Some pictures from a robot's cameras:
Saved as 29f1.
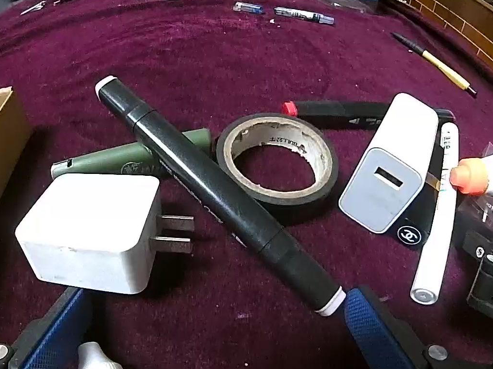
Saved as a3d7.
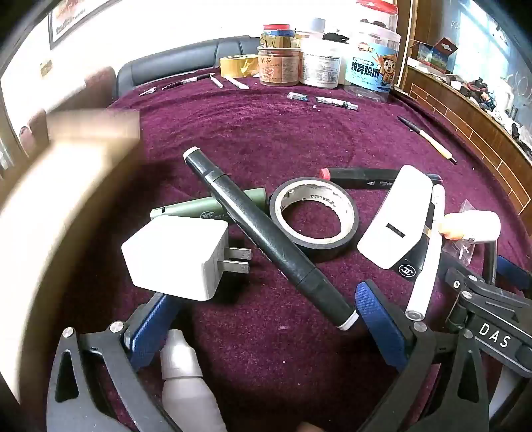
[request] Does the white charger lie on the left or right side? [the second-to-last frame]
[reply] left
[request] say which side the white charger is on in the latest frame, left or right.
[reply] left
